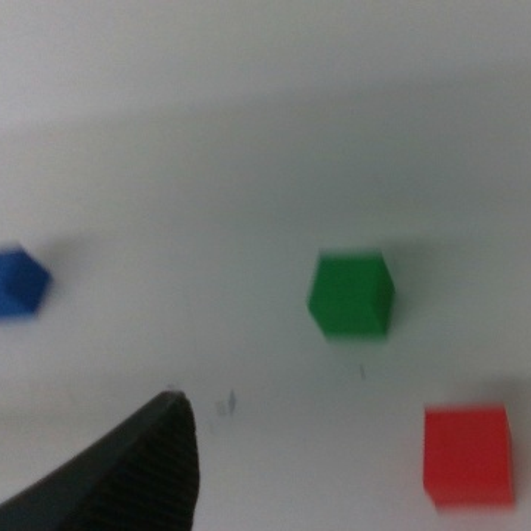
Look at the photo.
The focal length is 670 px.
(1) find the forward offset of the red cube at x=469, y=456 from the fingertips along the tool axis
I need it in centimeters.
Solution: 23.2 cm
